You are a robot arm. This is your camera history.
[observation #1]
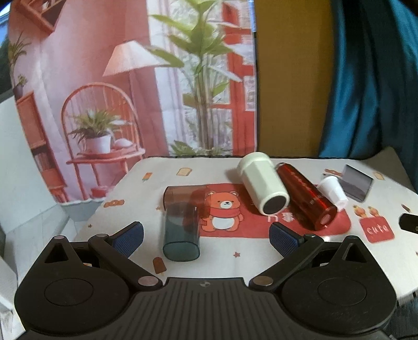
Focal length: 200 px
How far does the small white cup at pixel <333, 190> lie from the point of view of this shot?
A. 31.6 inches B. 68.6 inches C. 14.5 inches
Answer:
C
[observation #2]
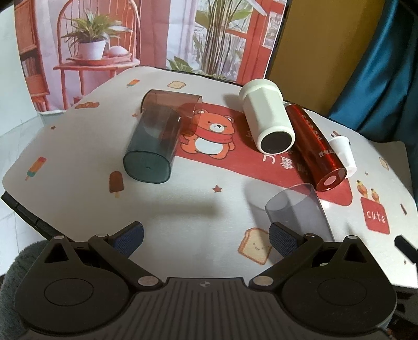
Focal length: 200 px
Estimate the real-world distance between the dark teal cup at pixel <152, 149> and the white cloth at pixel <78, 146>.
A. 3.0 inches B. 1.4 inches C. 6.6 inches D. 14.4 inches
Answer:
C
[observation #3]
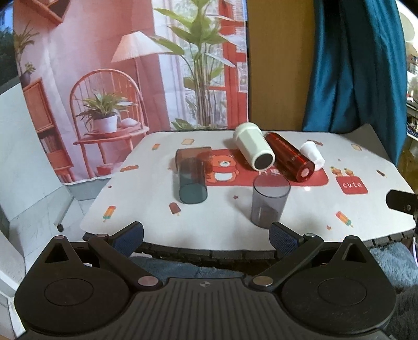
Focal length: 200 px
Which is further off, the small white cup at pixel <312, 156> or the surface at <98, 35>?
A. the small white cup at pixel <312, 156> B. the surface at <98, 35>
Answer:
B
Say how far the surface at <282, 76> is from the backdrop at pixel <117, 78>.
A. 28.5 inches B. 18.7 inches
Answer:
A
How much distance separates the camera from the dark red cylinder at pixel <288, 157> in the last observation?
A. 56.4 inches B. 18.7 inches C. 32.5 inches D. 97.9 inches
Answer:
B
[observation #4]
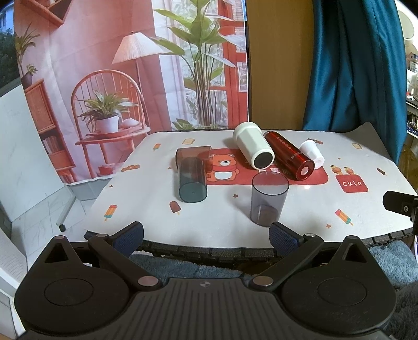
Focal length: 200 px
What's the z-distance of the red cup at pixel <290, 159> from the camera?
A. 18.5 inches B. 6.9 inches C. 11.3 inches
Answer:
A
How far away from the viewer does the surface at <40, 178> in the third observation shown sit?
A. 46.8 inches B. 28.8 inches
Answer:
A
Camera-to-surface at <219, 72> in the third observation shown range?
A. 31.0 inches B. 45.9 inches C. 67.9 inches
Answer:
A
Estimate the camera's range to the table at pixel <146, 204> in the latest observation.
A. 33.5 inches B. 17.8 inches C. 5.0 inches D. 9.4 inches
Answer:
B
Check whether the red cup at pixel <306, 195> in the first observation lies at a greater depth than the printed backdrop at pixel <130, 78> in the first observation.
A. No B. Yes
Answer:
A
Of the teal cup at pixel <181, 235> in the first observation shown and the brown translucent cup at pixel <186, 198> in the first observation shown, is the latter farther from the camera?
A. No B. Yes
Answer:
B
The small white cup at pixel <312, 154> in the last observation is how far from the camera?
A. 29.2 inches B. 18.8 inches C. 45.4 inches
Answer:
B
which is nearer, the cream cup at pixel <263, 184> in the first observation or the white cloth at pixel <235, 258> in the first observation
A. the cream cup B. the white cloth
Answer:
B
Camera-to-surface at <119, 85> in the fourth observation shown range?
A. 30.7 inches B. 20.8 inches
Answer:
A
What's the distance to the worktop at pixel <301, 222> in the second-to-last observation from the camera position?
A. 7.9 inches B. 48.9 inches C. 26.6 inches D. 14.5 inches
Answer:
D
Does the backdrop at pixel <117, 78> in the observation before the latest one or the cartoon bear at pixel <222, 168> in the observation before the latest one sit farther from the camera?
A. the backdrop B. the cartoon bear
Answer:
A
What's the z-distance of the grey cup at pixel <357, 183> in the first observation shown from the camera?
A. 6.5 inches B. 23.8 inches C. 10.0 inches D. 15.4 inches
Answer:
D
